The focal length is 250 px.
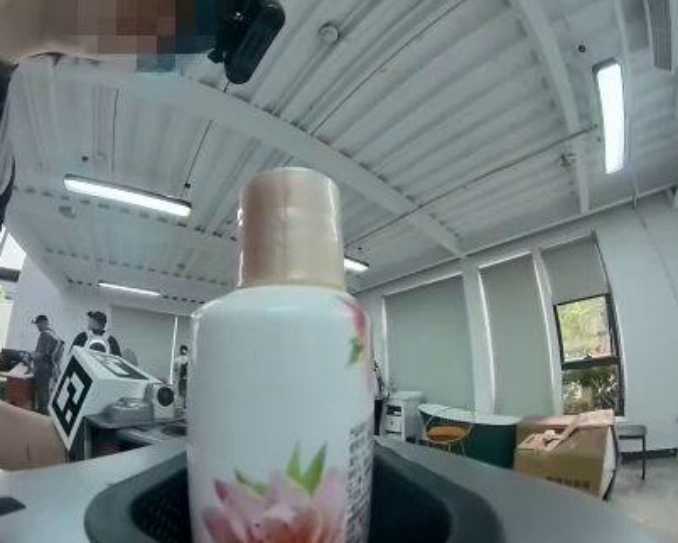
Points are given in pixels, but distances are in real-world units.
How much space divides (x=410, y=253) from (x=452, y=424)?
8.517 feet

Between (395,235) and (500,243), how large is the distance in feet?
5.091

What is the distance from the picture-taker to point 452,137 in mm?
2095

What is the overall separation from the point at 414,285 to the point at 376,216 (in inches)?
68.23

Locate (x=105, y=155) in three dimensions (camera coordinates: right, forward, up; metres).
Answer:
(-2.070, 1.720, 1.193)

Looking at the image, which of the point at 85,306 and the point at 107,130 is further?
the point at 85,306

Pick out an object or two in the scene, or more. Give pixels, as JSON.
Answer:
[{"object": "bottle", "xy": [282, 466]}]

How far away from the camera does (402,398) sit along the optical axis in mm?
3517

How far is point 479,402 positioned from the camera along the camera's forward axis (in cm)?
299.7

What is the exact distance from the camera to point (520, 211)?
3044 mm

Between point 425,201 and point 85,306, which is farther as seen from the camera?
point 85,306

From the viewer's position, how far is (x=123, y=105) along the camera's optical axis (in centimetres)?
139.0

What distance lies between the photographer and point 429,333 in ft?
13.282

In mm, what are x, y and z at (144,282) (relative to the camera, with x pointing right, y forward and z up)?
(-3911, 4251, -87)

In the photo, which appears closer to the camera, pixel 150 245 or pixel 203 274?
pixel 150 245

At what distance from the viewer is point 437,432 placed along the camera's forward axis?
226.4 cm

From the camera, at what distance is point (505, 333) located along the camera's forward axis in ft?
10.499

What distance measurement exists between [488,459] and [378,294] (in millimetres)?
3258
